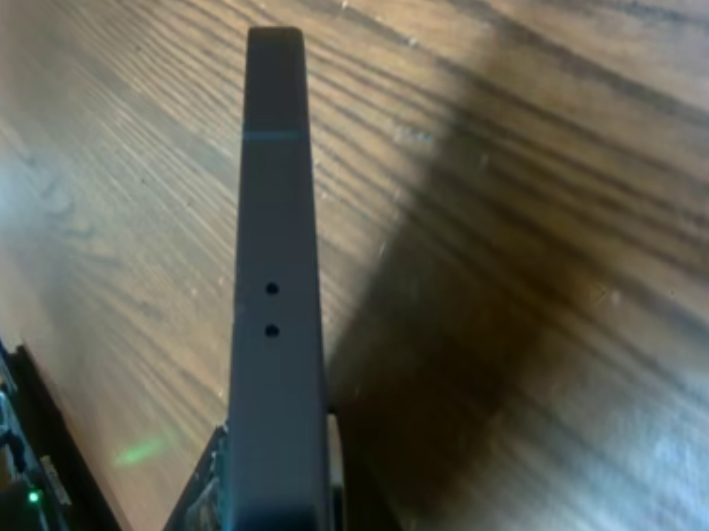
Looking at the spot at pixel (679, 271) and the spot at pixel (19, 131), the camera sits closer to the spot at pixel (679, 271).
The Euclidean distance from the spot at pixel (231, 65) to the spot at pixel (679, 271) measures 14.0 cm.
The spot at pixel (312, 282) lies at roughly 8.1 cm from the camera.
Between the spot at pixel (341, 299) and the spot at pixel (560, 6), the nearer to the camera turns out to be the spot at pixel (560, 6).
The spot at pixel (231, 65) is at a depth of 18.9 cm.
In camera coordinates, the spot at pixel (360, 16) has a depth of 14.6 cm.
